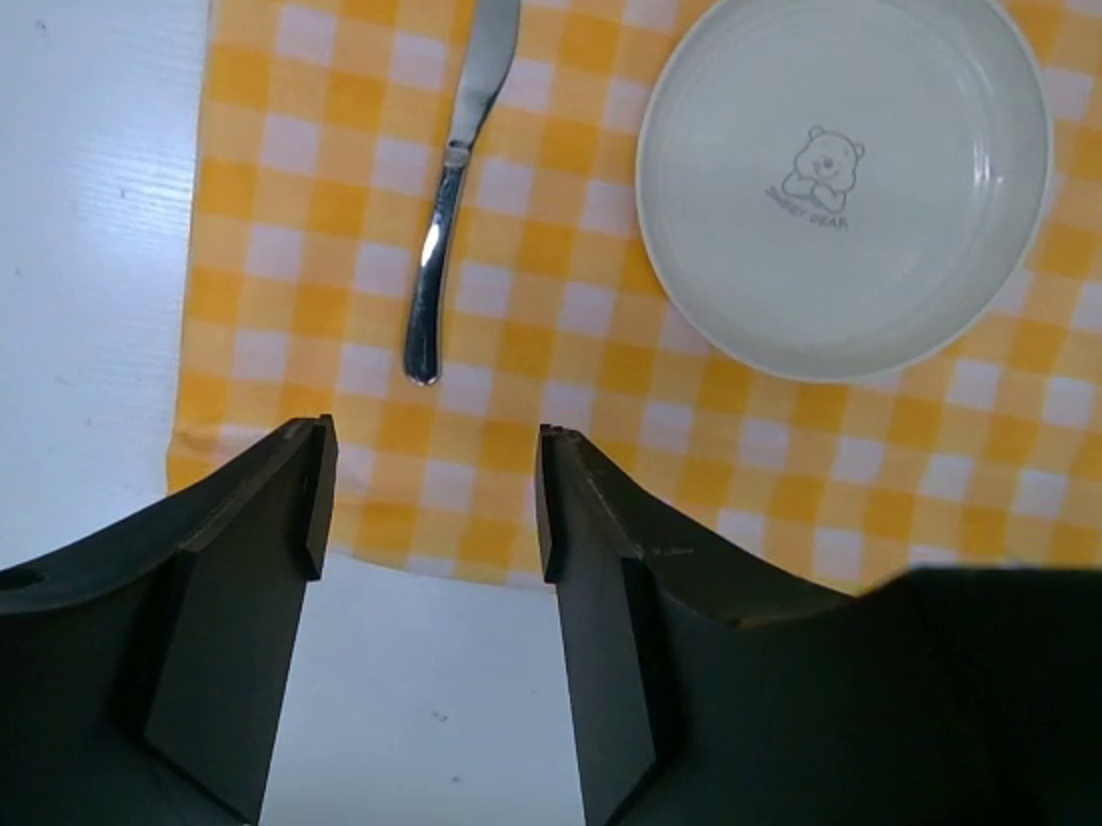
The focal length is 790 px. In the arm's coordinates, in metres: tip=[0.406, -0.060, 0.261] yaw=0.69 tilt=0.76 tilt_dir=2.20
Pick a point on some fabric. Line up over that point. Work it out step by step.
Fabric: pixel (957, 457)
Where the gripper would land: (424, 327)
Error right in the picture ~ 0.278 m
Error up in the picture ~ -0.066 m
Picture right, in the arm's axes = (cos(yaw), sin(yaw)) = (cos(0.69), sin(0.69)) = (0.771, 0.637)
Picture up, in the arm's axes = (-sin(yaw), cos(yaw)) = (-0.637, 0.771)
Move = error right * picture right + error up * picture up = 0.278 * (0.771, 0.637) + (-0.066) * (-0.637, 0.771) = (0.256, 0.126) m
New position = tip + move = (0.406, -0.060) + (0.256, 0.126) = (0.662, 0.066) m
Length of the move = sqrt(0.256**2 + 0.126**2) = 0.285 m
Lined up already (within 0.02 m)? 0.285 >= 0.02, so no
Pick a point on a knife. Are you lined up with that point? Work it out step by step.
Knife: pixel (495, 21)
Where the gripper would land: (424, 327)
Error right in the picture ~ 0.033 m
Error up in the picture ~ 0.144 m
Picture right, in the arm's axes = (cos(yaw), sin(yaw)) = (cos(0.69), sin(0.69)) = (0.771, 0.637)
Picture up, in the arm's axes = (-sin(yaw), cos(yaw)) = (-0.637, 0.771)
Move = error right * picture right + error up * picture up = 0.033 * (0.771, 0.637) + 0.144 * (-0.637, 0.771) = (-0.066, 0.132) m
New position = tip + move = (0.406, -0.060) + (-0.066, 0.132) = (0.340, 0.072) m
Length of the move = sqrt((-0.066)**2 + 0.132**2) = 0.148 m
Lined up (within 0.02 m)? 0.148 >= 0.02, so no
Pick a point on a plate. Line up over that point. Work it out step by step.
Plate: pixel (847, 157)
Where the gripper would land: (424, 327)
Error right in the picture ~ 0.206 m
Error up in the picture ~ 0.084 m
Picture right, in the arm's axes = (cos(yaw), sin(yaw)) = (cos(0.69), sin(0.69)) = (0.771, 0.637)
Picture up, in the arm's axes = (-sin(yaw), cos(yaw)) = (-0.637, 0.771)
Move = error right * picture right + error up * picture up = 0.206 * (0.771, 0.637) + 0.084 * (-0.637, 0.771) = (0.105, 0.196) m
New position = tip + move = (0.406, -0.060) + (0.105, 0.196) = (0.511, 0.136) m
Length of the move = sqrt(0.105**2 + 0.196**2) = 0.222 m
Lined up already (within 0.02 m)? 0.222 >= 0.02, so no
